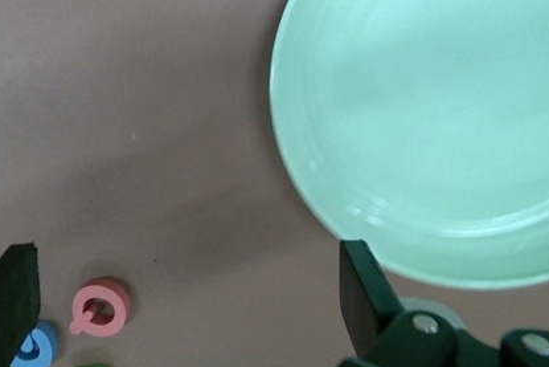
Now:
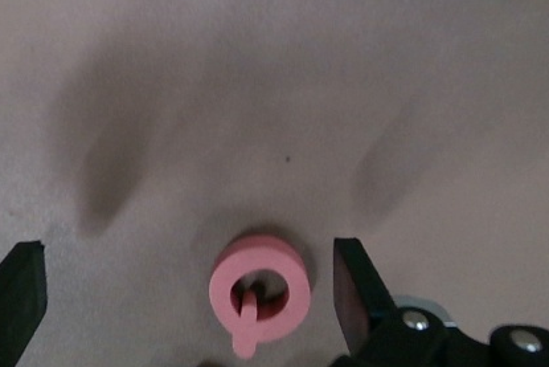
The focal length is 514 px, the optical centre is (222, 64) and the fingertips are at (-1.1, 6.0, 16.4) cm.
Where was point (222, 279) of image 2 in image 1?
[85, 293]
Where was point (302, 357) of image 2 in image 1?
[100, 349]
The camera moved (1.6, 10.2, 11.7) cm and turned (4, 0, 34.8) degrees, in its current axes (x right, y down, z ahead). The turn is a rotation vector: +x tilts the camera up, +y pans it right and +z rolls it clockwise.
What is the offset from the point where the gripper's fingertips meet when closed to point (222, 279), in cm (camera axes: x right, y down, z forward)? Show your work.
In image 1: (85, 293)
Lens distortion: small
With the camera's turn undone = (85, 293) rotated by (-4, 0, -34.8) degrees = (252, 375)
Disparity in y = 375 - 279 = 96 px
Pixels from centre = 375 - 64 = 311 px
Depth = (focal length * move down - pixels from centre * move ahead) / disparity = (514 * 10.2 - 311 * 11.7) / 96 = (5242.8 - 3638.7) / 96 = 1604.1 / 96 = 16.7 cm
Right of the camera = (x - centre x) * depth / focal length = (222 - 222) * 16.7 / 514 = 0.0 cm
Down from the camera = (y - centre y) * depth / focal length = (279 - 64) * 16.7 / 514 = 7.0 cm
Offset = (right, down, depth) - fingertips = (0.0, 7.0, 16.7) - (-1.1, 6.0, 16.4) = (1.1, 1.0, 0.3) cm
If I closed now, would that point be between the fingertips? maybe
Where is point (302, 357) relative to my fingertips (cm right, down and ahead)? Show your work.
In image 1: (100, 349)
Lens distortion: too large to triangulate
Depth ~ 17.5 cm
Right of the camera = (x - centre x) * depth / focal length = (302 - 222) * 17.5 / 514 = 2.7 cm
Down from the camera = (y - centre y) * depth / focal length = (357 - 64) * 17.5 / 514 = 10.0 cm
Offset = (right, down, depth) - fingertips = (2.7, 10.0, 17.5) - (-1.1, 6.0, 16.4) = (3.8, 4.0, 1.1) cm
If I closed now, would that point be between the fingertips? no
